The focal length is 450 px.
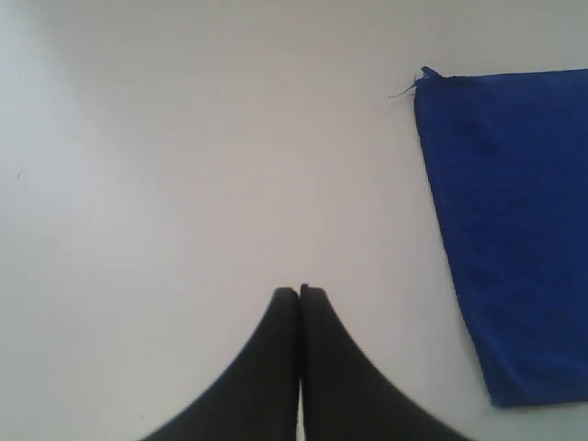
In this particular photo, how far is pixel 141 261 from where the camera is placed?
36.3cm

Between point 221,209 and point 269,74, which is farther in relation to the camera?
point 269,74

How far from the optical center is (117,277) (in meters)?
0.356

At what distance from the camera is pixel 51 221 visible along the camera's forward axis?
0.391 m

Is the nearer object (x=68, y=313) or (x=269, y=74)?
(x=68, y=313)

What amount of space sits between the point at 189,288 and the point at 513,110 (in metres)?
0.326

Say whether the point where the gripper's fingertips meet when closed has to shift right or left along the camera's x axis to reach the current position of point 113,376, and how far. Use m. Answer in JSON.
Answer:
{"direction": "left", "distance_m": 0.125}

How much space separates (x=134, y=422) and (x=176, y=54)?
14.72 inches

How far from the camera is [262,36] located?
0.517 meters

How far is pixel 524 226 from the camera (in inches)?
13.96

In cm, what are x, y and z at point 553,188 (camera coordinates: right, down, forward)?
(21.1, -0.9, 37.0)

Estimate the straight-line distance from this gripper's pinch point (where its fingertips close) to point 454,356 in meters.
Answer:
0.227

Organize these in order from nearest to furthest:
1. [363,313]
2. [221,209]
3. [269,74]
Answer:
[363,313] < [221,209] < [269,74]

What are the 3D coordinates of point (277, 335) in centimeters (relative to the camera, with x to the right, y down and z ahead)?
(-0.3, 2.7, 9.0)

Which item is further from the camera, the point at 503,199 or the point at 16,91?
the point at 16,91

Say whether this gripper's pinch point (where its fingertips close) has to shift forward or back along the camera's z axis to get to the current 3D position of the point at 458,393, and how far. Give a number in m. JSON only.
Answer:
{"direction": "forward", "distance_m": 0.174}

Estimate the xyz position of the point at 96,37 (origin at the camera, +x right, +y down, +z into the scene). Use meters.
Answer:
(-0.231, -0.191, 0.537)

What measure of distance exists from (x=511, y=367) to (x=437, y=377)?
0.048 metres

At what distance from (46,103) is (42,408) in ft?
1.010

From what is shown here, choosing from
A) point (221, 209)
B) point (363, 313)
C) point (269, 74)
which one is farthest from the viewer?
point (269, 74)

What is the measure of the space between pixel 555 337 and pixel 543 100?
223 mm

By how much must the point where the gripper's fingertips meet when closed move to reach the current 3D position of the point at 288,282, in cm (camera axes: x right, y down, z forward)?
(-0.5, 3.1, 22.4)

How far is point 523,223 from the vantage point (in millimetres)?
356

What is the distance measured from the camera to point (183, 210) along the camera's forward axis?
388mm

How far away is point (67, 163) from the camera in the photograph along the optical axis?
427 mm

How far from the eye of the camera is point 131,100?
1.544ft

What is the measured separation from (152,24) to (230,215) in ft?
0.980
